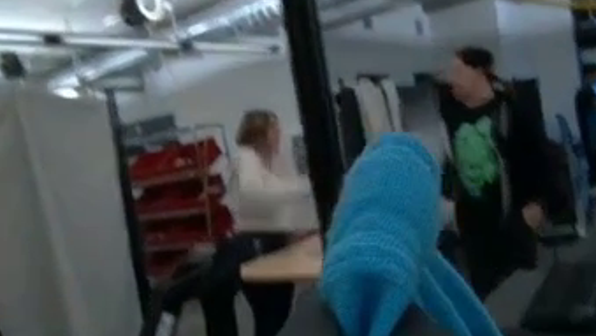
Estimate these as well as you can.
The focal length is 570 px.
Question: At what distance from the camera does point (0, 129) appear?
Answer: 6.8 ft

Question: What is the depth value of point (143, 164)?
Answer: 16.4 ft

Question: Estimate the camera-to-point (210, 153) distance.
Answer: 16.2 ft

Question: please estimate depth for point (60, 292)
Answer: 7.0 ft

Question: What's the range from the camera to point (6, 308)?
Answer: 6.7 ft

